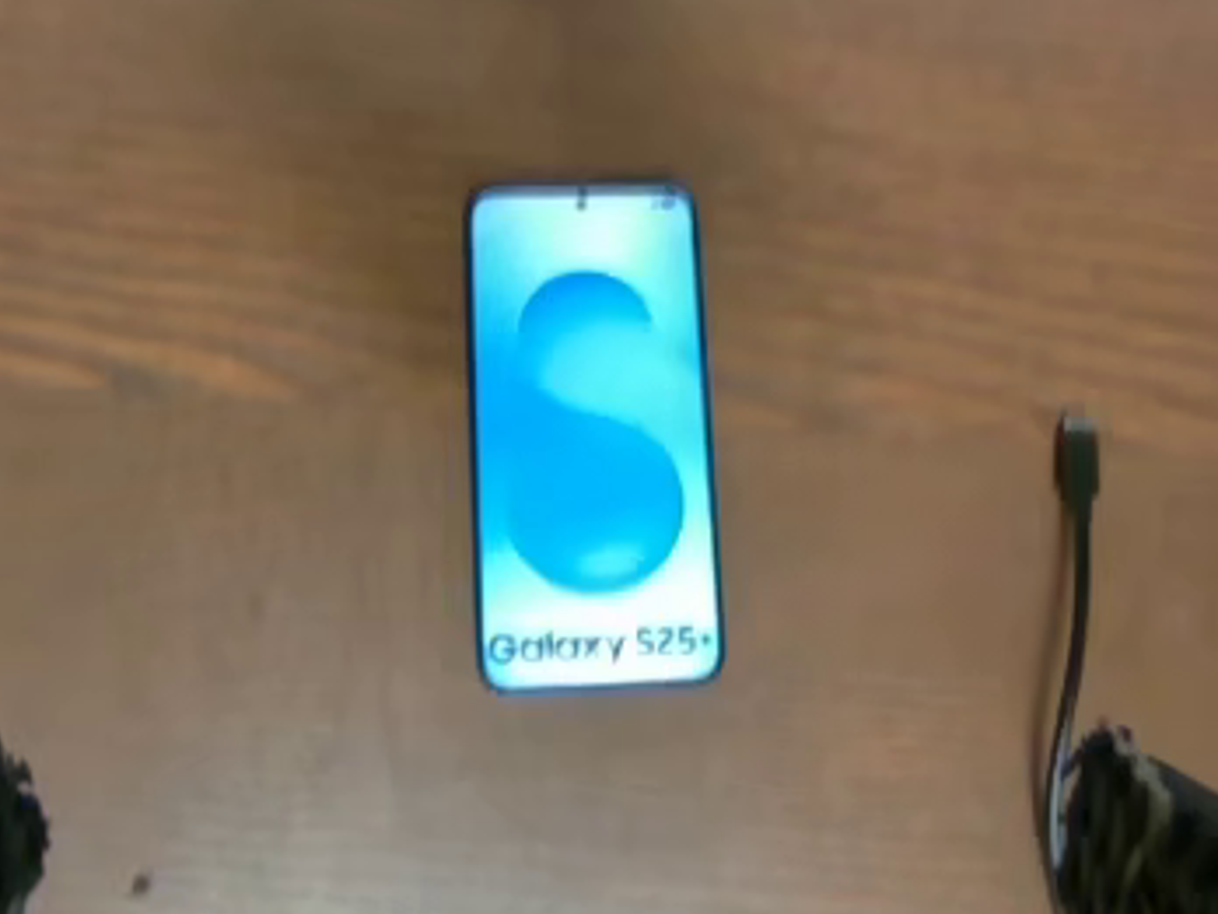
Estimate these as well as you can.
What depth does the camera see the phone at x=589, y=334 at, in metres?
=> I'd estimate 0.36 metres.
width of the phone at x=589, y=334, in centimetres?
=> I'd estimate 7 centimetres.
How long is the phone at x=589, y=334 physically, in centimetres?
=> 16 centimetres, roughly.
